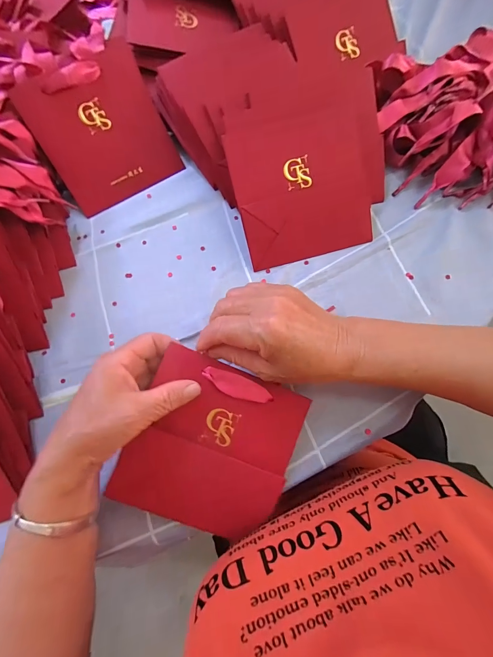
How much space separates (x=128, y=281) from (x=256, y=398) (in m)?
0.204

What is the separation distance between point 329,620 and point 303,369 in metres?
0.150

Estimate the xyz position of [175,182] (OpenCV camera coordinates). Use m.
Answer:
(-0.091, -0.187, 0.388)

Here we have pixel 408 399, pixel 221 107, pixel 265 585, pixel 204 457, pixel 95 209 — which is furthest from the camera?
pixel 95 209

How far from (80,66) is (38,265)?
22.5 centimetres

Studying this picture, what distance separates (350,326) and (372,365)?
3.4cm

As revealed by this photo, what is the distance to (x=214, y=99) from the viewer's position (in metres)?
0.335

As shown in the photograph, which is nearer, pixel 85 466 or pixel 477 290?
pixel 85 466

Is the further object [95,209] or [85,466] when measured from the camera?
[95,209]

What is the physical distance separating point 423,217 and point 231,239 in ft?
0.732

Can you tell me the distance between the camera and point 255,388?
265mm

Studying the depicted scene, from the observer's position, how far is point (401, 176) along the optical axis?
36.8 cm

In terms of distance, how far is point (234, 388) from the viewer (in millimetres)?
261

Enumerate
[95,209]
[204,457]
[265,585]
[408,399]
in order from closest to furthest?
[265,585], [204,457], [408,399], [95,209]

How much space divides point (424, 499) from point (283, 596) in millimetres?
114

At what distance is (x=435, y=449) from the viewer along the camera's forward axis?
1.597 feet

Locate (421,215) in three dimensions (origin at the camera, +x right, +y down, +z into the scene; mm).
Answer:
(202, -130, 349)

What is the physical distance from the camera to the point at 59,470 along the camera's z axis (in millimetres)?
210

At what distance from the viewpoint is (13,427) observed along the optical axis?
28.1cm

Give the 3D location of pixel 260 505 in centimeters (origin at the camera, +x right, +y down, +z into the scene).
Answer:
(1.2, 15.2, 25.9)

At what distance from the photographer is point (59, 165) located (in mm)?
355

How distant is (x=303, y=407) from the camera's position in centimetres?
27.5

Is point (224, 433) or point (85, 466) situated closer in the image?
point (85, 466)
